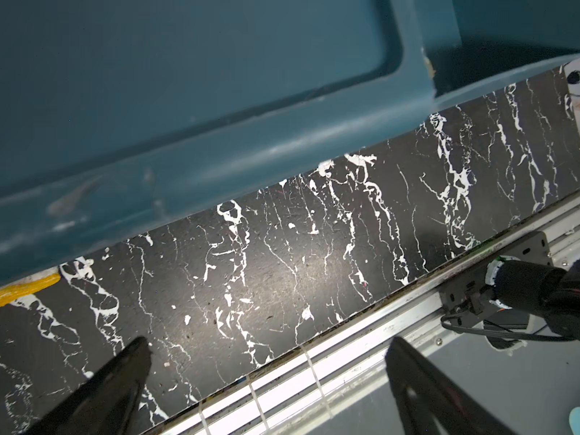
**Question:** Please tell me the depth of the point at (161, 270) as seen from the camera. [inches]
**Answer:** Estimated at 9.9 in.

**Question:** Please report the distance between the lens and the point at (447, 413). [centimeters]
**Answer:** Looks like 7.2 cm.

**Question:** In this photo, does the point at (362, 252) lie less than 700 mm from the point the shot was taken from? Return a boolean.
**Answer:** true

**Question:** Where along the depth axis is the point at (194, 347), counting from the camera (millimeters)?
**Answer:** It's roughly 267 mm from the lens.

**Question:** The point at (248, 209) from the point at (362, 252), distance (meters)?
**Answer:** 0.156 m or so.

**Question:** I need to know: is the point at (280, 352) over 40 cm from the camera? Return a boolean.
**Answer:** false

